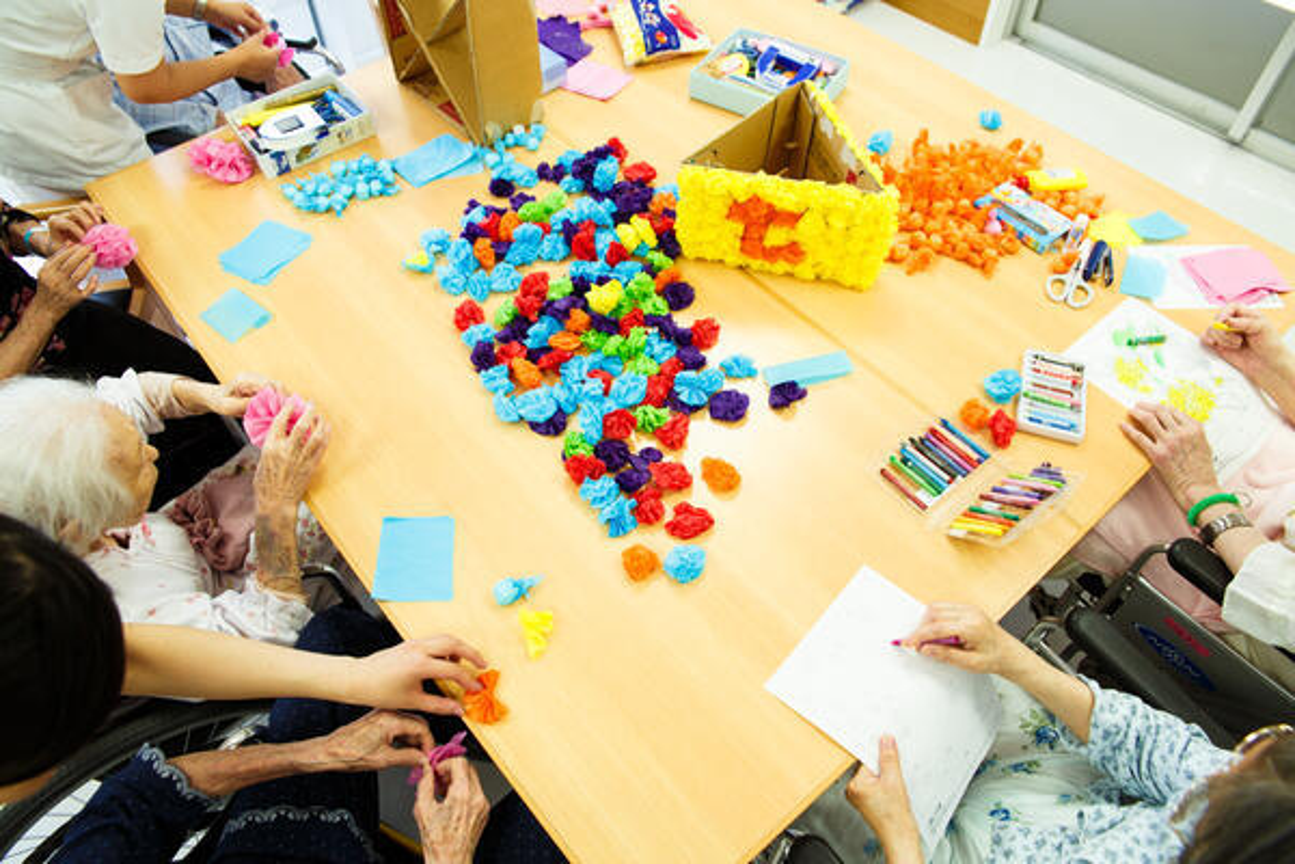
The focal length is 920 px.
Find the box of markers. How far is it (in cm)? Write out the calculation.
Pixel: (1006, 502)
Opposite edges: (944, 528), (1078, 476)
Apparent size = sqrt((1078 - 944)^2 + (528 - 476)^2) = 144 px
Real size: about 16.1 cm
Distance = focal length * real size / apparent size = 920 * 16.1 / 144 = 102.9 cm
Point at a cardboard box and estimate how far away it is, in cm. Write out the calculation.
Pixel: (788, 195)
Opposite edges: (680, 173), (896, 217)
Apparent size = sqrt((896 - 680)^2 + (217 - 173)^2) = 220 px
Real size: about 29.8 cm
Distance = focal length * real size / apparent size = 920 * 29.8 / 220 = 124.6 cm
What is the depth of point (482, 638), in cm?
98.4
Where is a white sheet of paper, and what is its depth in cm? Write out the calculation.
Pixel: (892, 696)
Opposite edges: (823, 614), (965, 789)
Apparent size = sqrt((965 - 823)^2 + (789 - 614)^2) = 225 px
Real size: about 23.4 cm
Distance = focal length * real size / apparent size = 920 * 23.4 / 225 = 95.7 cm
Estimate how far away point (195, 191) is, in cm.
140.7
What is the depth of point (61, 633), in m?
0.75
